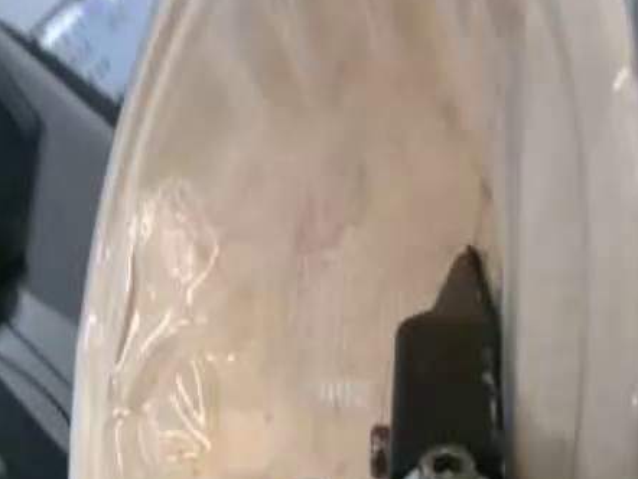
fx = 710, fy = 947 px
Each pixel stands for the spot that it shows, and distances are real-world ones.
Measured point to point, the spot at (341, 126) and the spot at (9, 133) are 501 millimeters apart.
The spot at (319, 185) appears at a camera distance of 186 millimeters.
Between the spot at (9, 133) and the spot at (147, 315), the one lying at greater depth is the spot at (9, 133).
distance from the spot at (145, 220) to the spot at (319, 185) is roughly 55 millimeters
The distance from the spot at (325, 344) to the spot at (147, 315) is 54 millimeters.
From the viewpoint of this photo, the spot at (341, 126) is 180 millimeters away.
